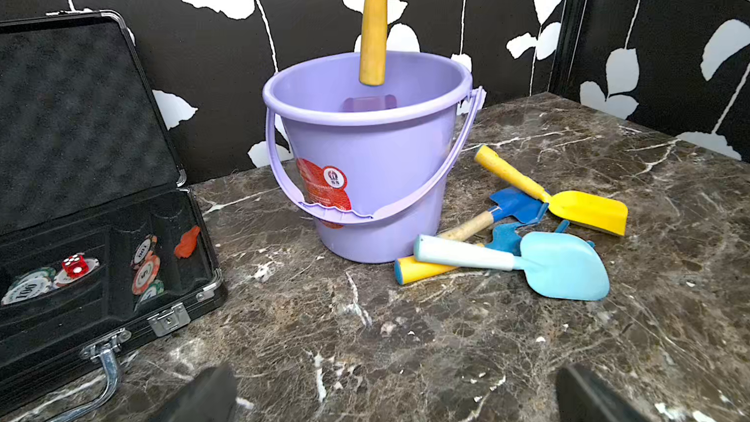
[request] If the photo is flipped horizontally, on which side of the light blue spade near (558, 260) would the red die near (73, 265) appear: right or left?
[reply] Right
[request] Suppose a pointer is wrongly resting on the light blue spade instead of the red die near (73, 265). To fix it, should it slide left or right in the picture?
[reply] Left
